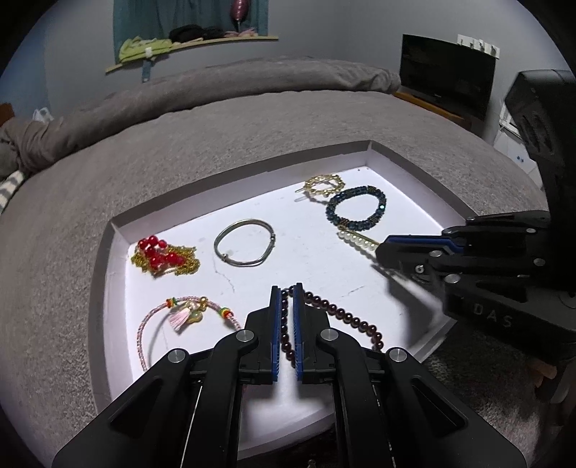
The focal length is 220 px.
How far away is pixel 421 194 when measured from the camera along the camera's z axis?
0.638ft

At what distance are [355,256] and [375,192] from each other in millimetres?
86

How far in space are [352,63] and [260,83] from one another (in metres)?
0.479

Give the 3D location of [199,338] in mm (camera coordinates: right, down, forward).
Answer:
(-54, 61, 118)

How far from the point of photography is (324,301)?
0.134m

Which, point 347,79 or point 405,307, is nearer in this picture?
point 405,307

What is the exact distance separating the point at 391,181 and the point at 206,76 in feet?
2.015

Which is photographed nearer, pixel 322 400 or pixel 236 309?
pixel 322 400

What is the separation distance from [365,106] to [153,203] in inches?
22.48

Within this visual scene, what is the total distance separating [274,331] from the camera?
0.083 m

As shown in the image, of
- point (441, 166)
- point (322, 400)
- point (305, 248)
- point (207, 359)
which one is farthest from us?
point (441, 166)

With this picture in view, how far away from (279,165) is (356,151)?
9.6 centimetres

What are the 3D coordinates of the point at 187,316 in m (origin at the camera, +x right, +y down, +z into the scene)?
(-0.064, 0.049, 0.124)

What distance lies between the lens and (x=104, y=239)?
13.5 cm

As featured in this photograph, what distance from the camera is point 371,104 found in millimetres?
531

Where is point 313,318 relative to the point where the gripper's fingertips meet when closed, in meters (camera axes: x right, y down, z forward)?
(0.011, 0.000, -0.040)

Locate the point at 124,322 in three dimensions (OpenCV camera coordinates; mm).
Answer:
(-118, 61, 119)

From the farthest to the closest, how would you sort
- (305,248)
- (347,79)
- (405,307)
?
(347,79), (305,248), (405,307)

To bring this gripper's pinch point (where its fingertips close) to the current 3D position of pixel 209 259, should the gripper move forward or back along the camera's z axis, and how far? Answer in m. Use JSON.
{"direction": "forward", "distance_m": 0.030}

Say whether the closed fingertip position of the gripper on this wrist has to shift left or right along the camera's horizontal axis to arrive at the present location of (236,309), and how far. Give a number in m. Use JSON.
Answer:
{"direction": "left", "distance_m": 0.033}

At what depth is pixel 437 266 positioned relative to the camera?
9.5 centimetres

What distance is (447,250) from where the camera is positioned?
105 mm

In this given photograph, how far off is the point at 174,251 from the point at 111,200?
0.164 m

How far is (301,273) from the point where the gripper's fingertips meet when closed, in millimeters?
26

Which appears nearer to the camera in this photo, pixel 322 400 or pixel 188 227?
pixel 322 400

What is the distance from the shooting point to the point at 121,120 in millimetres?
432

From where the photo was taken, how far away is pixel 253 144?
306mm
